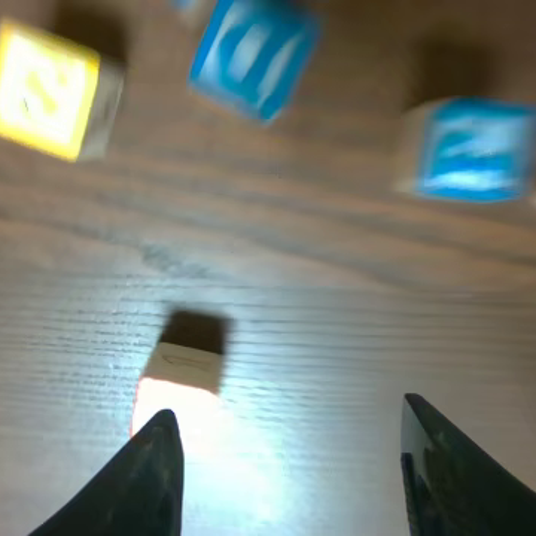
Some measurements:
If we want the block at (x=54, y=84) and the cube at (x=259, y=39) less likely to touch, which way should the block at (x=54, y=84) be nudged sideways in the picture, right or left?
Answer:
Left.
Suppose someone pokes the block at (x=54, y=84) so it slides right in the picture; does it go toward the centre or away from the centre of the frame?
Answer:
Toward the centre.
